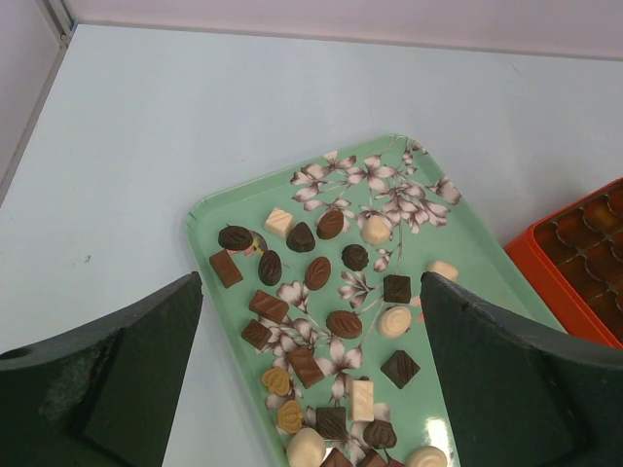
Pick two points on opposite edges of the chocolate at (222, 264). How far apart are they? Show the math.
Actual size ~ 3.6 cm
Edge pixels: (216, 253), (234, 284)
Size in pixels = sqrt((234 - 216)**2 + (284 - 253)**2) = 36 px
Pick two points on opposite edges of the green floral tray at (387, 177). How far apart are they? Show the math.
Actual size ~ 32.8 cm
Edge pixels: (324, 155), (437, 447)
Size in pixels = sqrt((437 - 324)**2 + (447 - 155)**2) = 313 px
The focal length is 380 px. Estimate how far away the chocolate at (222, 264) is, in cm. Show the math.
Depth = focal length * actual size / size in pixels = 380 * 3.6 / 36 = 38.0 cm
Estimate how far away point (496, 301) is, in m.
0.406
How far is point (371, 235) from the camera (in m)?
0.414
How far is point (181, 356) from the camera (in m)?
0.126
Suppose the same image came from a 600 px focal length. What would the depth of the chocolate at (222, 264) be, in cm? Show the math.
Depth = focal length * actual size / size in pixels = 600 * 3.6 / 36 = 60.0 cm
